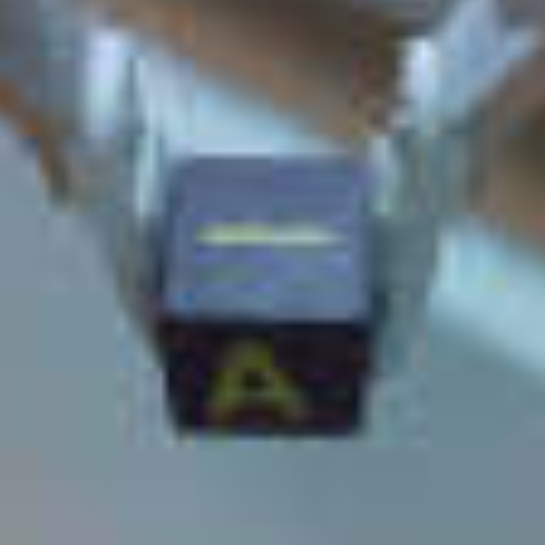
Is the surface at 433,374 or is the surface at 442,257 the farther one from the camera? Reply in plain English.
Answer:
I think the surface at 442,257.
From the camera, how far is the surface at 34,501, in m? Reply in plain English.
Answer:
That's 0.363 metres.
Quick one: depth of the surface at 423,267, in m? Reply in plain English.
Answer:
Somewhere near 0.171 metres.
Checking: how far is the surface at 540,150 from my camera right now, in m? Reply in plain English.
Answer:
It's roughly 0.477 metres from the lens.
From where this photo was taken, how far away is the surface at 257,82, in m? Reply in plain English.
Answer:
It's roughly 0.406 metres from the lens.
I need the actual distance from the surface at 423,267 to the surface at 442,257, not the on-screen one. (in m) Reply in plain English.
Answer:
About 0.176 metres apart.
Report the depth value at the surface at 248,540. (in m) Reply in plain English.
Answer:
About 0.324 metres.
